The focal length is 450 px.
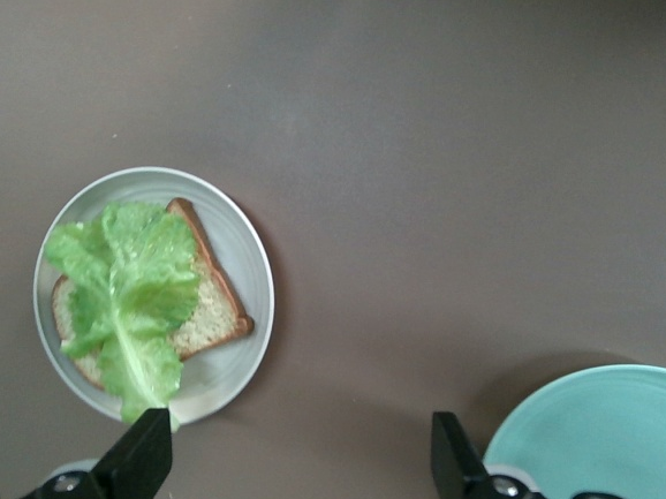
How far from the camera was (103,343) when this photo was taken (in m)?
0.314

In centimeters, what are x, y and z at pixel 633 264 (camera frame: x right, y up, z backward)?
(21.0, -1.1, -30.9)

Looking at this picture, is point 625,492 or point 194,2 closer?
point 625,492

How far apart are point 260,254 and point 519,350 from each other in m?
0.200

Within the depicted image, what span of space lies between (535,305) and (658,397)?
0.323 ft

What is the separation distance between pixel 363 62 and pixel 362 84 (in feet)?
0.054

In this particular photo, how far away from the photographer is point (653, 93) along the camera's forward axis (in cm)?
30.7

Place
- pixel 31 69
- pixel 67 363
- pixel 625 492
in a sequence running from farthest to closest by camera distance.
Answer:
pixel 31 69 → pixel 67 363 → pixel 625 492

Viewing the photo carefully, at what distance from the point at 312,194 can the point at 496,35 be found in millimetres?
176

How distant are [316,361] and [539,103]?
251 mm

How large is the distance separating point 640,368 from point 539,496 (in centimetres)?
23.8

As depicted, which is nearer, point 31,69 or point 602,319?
point 602,319

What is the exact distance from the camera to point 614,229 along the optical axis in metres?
0.311

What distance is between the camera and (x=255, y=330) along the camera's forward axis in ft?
1.098

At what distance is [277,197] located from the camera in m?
0.348

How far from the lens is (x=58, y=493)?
0.326 feet

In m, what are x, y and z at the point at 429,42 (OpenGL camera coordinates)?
(0.071, 0.153, -0.329)

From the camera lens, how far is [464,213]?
1.072 feet

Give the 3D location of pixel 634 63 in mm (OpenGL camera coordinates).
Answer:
(209, 129, -309)

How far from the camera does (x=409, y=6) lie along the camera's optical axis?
331 mm

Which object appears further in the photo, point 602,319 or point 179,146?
point 179,146

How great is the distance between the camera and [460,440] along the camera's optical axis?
0.125m

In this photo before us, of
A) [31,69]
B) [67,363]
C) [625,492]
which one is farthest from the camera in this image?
[31,69]
